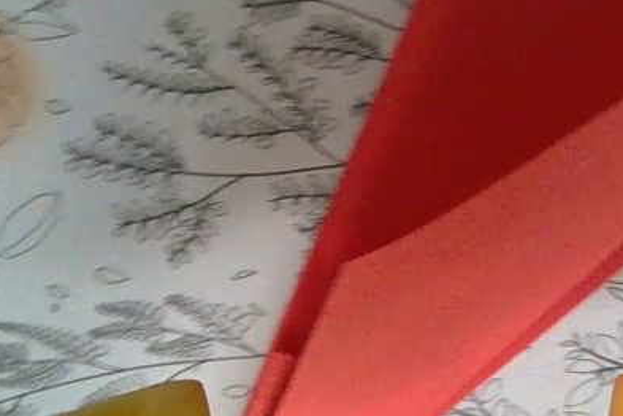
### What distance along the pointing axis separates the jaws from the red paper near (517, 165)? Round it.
Around 4 cm forward.

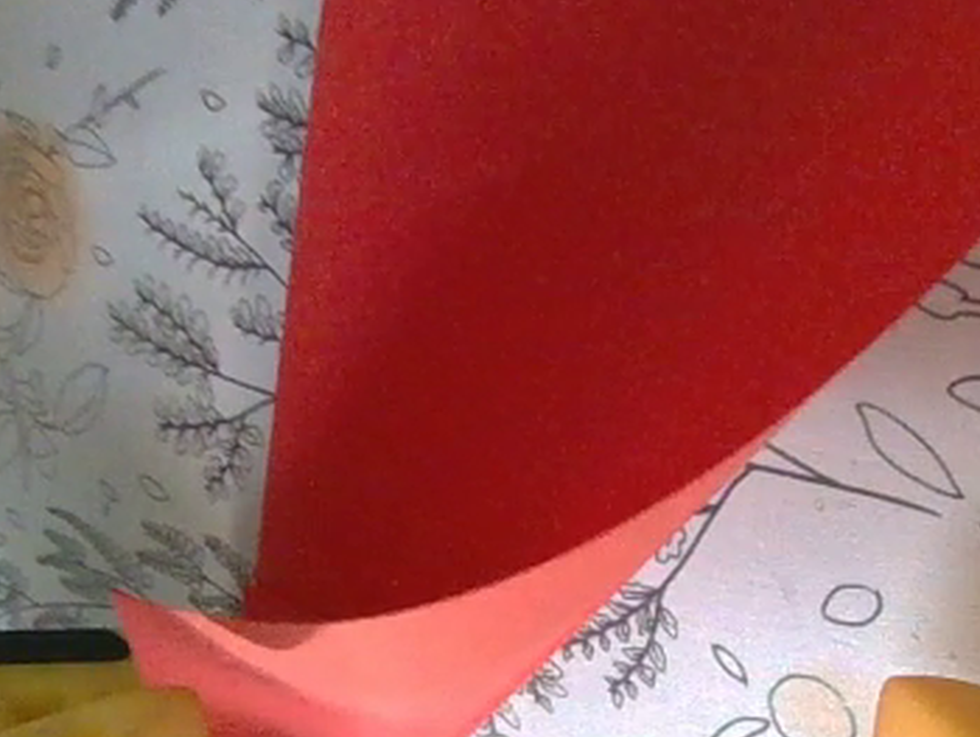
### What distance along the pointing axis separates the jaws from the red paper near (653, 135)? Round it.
Around 3 cm forward.

